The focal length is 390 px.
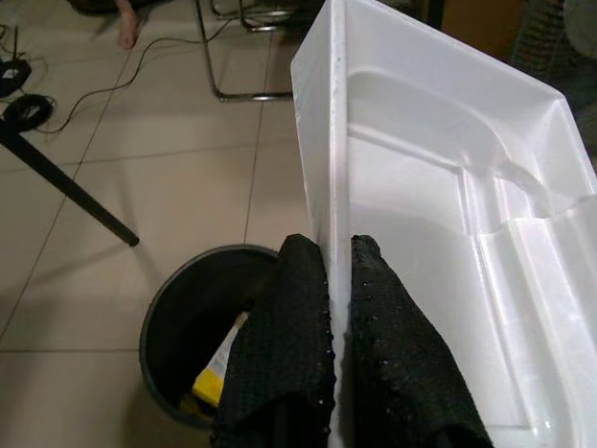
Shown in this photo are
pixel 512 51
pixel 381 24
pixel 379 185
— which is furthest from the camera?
pixel 512 51

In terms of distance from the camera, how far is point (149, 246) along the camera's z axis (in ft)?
2.986

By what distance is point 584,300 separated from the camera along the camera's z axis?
0.489 ft

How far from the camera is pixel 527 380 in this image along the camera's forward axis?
0.138m

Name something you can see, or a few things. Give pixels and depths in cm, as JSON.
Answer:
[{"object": "white foam tray", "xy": [446, 234], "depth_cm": 16.0}]

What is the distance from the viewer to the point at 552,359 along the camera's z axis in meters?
0.136

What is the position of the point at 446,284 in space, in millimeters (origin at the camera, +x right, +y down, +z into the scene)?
(57, 23, 148)

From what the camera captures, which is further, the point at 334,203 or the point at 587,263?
the point at 587,263

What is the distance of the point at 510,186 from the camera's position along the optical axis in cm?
17.0

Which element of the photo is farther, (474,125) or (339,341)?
(474,125)

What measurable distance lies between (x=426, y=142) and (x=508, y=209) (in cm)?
4.4

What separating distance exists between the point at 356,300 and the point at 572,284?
13.3 cm

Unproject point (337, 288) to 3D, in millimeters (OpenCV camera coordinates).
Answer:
(7, 12, 73)

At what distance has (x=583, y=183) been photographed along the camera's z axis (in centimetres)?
15.5

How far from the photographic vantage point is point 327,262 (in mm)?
76

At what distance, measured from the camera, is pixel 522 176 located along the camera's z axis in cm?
16.9

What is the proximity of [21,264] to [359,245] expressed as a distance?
1.127 meters

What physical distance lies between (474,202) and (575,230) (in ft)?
0.133
